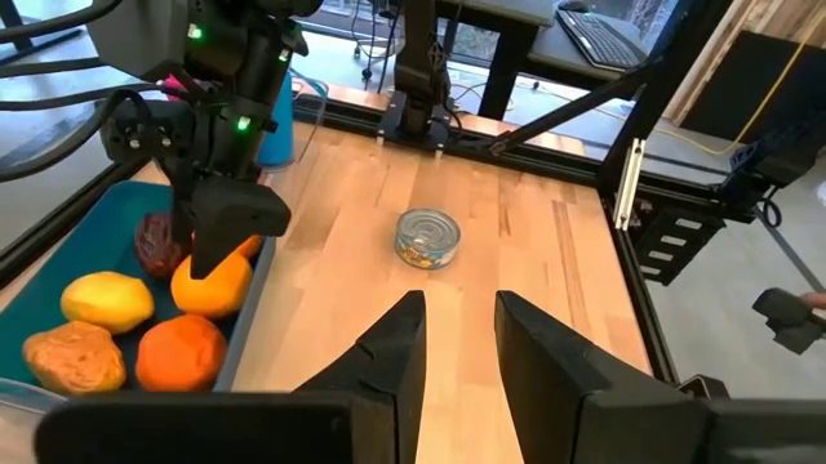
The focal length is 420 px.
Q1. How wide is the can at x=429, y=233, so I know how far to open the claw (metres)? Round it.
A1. about 0.08 metres

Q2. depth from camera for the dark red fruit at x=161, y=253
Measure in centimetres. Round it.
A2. about 46 centimetres

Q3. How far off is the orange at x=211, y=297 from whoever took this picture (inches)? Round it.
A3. about 16 inches

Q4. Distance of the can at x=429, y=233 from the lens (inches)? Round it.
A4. about 22 inches

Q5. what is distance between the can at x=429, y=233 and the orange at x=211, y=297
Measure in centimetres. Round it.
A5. about 27 centimetres

